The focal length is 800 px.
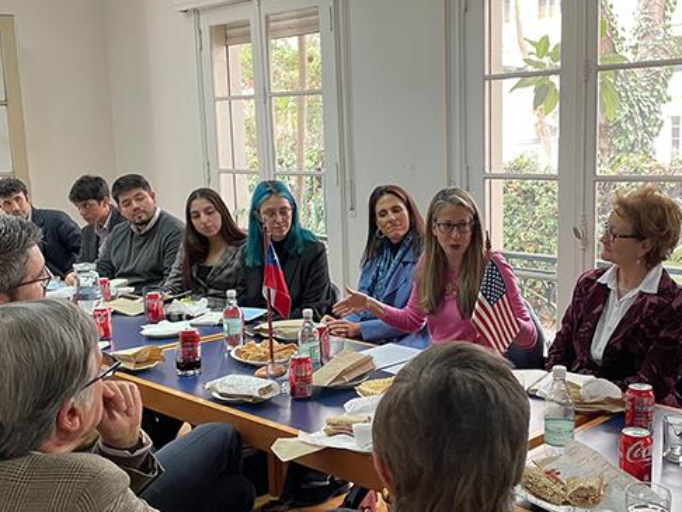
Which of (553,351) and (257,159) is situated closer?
(553,351)

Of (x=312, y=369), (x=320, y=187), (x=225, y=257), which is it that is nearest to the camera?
(x=312, y=369)

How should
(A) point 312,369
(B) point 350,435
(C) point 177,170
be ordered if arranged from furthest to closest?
(C) point 177,170 > (A) point 312,369 > (B) point 350,435

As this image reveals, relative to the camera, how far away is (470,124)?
418cm

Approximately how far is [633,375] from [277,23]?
3691 millimetres

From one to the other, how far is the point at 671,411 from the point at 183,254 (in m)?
2.63

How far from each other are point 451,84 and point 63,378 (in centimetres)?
330

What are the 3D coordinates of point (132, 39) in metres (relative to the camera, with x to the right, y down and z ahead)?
(-1.58, -1.65, 6.37)

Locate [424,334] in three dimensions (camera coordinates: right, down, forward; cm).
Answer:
(33, 31, 315)

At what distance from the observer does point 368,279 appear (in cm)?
358

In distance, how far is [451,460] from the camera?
3.34 feet

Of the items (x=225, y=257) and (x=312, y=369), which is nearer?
(x=312, y=369)

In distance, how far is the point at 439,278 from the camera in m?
3.01

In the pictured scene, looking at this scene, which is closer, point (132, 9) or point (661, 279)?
point (661, 279)

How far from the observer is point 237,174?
18.8 feet

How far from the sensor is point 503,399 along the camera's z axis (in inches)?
41.0

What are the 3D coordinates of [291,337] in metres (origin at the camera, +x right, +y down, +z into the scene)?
(-0.18, 0.30, 2.95)

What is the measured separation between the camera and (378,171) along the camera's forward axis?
472 cm

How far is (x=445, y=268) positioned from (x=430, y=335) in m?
0.28

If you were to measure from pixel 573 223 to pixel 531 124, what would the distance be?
21.6 inches

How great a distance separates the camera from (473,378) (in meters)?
1.05

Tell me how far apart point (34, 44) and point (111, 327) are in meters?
3.79

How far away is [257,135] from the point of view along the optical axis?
553 cm
